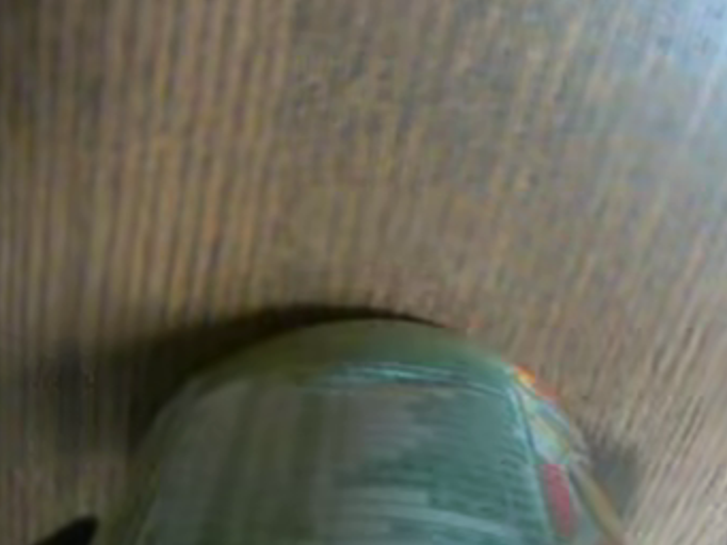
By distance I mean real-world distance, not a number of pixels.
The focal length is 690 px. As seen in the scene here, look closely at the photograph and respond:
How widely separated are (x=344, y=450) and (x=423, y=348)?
0.023 metres

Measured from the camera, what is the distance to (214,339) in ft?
0.317

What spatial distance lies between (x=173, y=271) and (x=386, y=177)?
1.21 inches

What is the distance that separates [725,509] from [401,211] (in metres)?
0.074

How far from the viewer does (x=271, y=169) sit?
8.7cm

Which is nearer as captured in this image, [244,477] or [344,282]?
[244,477]

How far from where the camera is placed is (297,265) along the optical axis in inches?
3.60

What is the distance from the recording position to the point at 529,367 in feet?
0.317

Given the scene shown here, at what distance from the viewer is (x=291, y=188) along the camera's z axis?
0.287 ft

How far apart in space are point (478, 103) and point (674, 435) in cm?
5.9

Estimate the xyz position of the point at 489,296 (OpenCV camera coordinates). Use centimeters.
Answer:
(1.7, 0.3, 9.2)

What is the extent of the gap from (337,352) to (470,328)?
2.2cm

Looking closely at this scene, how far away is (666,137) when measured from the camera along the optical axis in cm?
8.2

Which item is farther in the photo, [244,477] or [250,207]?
[250,207]

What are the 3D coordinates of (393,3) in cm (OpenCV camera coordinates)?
(0.4, -3.0, 7.8)

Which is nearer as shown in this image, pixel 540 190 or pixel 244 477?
pixel 244 477

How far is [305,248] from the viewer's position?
0.091 m

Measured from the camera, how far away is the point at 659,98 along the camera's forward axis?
8.0 centimetres

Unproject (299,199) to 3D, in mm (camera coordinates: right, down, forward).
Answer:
(-8, -9, 88)

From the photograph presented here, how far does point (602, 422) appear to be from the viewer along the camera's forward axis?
3.95 inches
